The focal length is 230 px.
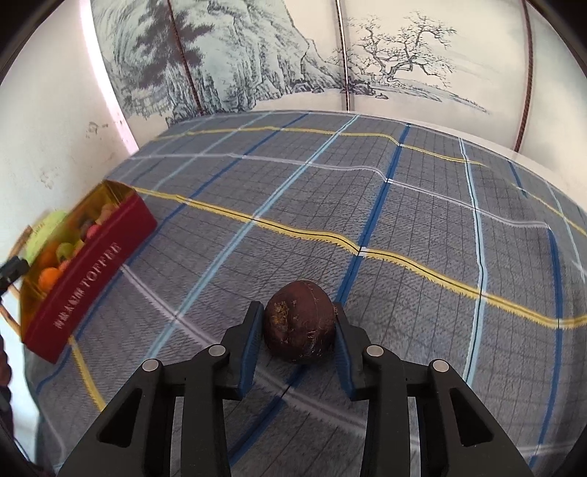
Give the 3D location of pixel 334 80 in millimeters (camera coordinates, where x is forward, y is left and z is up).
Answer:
(458, -103, 434)

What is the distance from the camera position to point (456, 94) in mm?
333

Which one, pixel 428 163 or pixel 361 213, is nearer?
pixel 361 213

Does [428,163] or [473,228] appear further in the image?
[428,163]

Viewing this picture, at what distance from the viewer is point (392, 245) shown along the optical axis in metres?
0.162

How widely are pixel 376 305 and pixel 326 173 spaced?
160 millimetres

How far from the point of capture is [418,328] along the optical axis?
118mm

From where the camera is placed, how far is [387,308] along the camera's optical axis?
13.1 cm

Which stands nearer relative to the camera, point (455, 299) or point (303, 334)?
point (303, 334)

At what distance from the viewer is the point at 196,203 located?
238mm

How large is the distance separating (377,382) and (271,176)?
9.20 inches

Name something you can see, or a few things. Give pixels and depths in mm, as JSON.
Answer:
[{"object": "checked cloth", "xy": [404, 220], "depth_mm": 177}]

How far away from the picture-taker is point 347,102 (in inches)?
19.51

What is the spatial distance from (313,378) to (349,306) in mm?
50

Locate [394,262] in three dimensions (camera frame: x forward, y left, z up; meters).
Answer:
(0.152, -0.072, -0.010)

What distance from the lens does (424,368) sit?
2.65 inches

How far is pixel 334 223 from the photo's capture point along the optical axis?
185 millimetres

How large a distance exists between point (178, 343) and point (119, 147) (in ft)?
3.871
